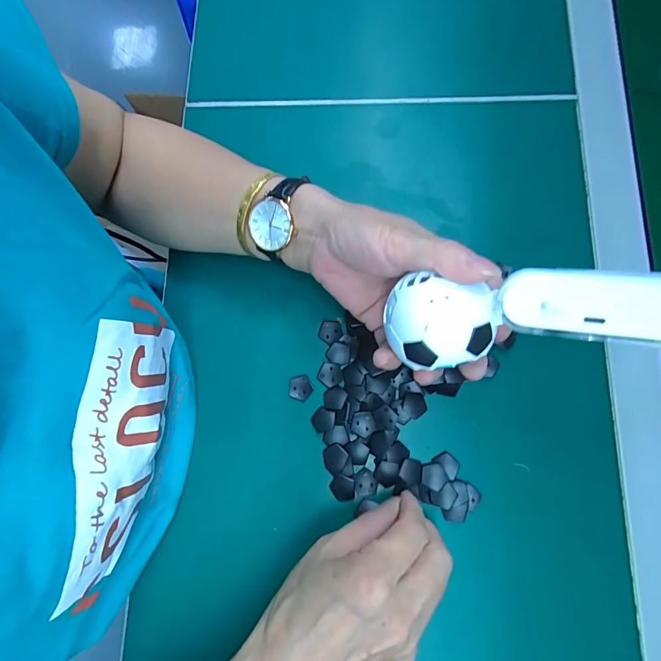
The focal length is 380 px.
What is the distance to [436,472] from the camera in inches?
10.85

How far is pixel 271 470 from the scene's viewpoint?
287 millimetres

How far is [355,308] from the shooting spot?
267 mm

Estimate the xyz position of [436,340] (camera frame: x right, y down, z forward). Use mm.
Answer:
(56, 5, 200)

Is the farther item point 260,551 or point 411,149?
point 411,149

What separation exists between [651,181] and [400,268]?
46.5 cm

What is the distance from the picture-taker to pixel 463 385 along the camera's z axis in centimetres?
28.6

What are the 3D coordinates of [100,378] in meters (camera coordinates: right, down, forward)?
(-0.119, 0.025, 0.198)

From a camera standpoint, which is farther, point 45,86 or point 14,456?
point 45,86

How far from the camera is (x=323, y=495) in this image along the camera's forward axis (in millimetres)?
281

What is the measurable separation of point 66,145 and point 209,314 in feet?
0.471

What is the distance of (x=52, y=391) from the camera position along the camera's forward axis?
7.14 inches

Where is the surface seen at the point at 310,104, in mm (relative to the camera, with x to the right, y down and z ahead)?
(-18, -204, 345)

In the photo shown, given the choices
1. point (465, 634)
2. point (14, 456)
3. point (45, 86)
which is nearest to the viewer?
point (14, 456)

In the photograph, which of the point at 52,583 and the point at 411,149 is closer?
the point at 52,583

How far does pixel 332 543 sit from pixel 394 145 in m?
0.320

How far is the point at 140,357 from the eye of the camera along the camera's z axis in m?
0.218

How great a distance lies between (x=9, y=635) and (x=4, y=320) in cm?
13.0

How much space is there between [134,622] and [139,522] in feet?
0.228

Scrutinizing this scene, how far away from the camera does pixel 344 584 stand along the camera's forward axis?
0.199m

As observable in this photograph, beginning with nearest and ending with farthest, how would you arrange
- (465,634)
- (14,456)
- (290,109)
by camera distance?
(14,456)
(465,634)
(290,109)

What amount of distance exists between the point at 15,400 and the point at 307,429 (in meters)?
0.176

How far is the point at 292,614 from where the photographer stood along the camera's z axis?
205 mm
